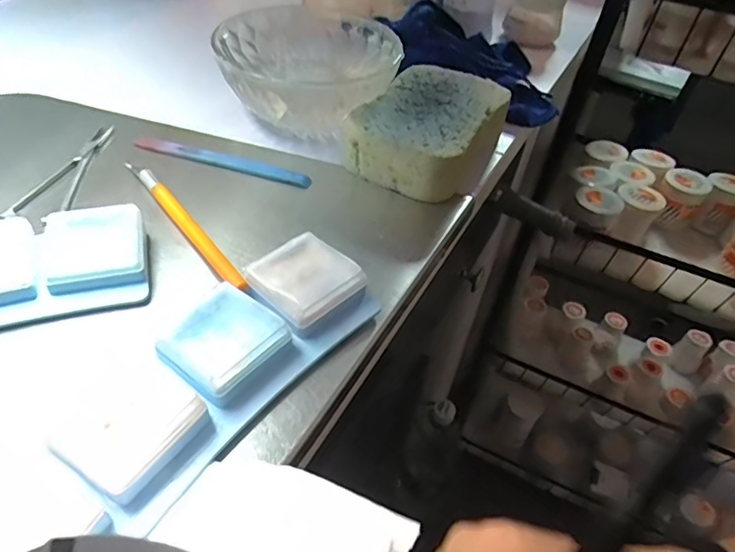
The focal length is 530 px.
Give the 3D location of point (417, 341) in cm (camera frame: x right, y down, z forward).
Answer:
(8.1, 10.6, 86.2)

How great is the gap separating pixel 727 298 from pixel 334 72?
501 mm

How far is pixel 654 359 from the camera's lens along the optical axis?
787mm

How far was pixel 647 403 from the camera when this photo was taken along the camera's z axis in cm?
78.2

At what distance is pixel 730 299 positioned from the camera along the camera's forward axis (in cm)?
58.7

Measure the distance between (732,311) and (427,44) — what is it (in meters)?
0.470

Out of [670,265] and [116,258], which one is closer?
[116,258]

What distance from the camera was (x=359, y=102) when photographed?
332 mm

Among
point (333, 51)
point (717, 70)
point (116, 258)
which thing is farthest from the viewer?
point (717, 70)

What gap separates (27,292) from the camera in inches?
9.20

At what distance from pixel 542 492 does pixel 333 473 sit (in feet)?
1.274

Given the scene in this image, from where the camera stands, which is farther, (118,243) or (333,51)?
(333,51)

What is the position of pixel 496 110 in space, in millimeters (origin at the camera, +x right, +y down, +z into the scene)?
(84, -108, 346)

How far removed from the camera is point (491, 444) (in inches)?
37.07

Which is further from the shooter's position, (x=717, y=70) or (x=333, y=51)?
(x=717, y=70)

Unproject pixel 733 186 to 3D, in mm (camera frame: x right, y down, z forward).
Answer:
(466, -114, 676)

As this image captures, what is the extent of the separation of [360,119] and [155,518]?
233mm

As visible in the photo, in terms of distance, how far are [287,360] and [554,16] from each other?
0.447 m

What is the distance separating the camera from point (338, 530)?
0.485 feet

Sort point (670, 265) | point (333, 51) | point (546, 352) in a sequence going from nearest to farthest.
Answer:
point (333, 51) → point (670, 265) → point (546, 352)

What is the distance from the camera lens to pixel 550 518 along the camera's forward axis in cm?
95.5

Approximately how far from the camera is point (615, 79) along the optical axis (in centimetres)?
82.7

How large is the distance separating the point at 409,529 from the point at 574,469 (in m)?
0.906
